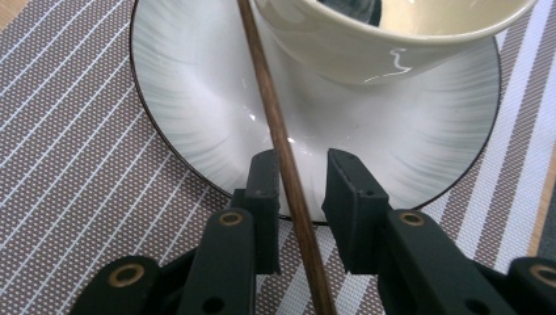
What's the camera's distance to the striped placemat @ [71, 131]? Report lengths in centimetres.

14 centimetres

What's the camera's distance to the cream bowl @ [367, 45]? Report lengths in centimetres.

9 centimetres

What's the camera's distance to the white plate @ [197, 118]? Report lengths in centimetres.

14 centimetres

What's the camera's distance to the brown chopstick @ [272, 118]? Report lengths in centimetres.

14 centimetres

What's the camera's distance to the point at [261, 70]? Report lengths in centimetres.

15 centimetres

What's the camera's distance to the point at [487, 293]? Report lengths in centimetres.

5 centimetres

